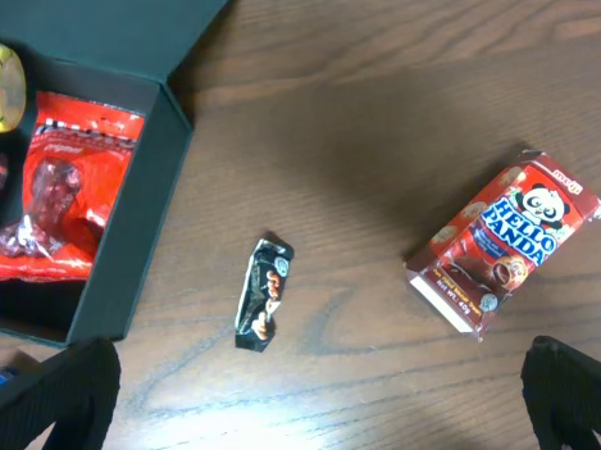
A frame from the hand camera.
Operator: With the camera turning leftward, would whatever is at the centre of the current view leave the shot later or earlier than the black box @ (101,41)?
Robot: Earlier
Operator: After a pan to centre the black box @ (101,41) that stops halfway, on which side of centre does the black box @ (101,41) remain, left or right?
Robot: Left
